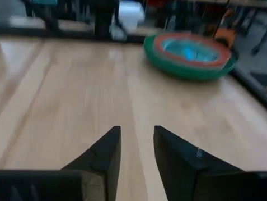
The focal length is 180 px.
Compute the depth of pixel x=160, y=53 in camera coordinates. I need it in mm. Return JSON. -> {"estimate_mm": 458}
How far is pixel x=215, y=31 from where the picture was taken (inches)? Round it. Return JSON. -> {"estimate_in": 107}
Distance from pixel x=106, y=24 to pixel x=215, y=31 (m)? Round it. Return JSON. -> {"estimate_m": 2.60}
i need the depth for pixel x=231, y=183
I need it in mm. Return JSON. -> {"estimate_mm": 44}
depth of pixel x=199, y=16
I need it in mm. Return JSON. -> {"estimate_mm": 2894}
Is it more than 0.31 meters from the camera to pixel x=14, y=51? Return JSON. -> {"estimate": true}
